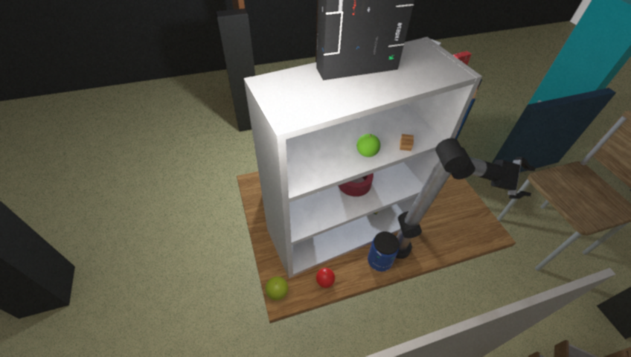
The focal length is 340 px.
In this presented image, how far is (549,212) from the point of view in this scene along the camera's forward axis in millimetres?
2386

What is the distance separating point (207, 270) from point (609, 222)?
7.405 feet

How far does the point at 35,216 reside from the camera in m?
2.252

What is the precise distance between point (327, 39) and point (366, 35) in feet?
0.282

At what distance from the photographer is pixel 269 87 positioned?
740 mm

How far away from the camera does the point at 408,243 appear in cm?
114.0

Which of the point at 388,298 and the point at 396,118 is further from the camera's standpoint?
the point at 388,298

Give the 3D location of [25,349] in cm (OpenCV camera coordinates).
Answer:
(-149.2, 88.3, 172.6)

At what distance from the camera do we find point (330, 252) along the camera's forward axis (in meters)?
1.171

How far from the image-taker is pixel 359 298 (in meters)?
1.945

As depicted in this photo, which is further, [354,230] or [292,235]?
[354,230]

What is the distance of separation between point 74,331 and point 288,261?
1.531 metres

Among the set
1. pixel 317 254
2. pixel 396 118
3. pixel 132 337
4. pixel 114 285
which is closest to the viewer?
pixel 396 118

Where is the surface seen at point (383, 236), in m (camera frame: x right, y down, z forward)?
(0.221, 0.187, 1.087)

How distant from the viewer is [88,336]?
69.88 inches

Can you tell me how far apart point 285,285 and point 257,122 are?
1.774ft

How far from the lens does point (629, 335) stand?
180.2 centimetres
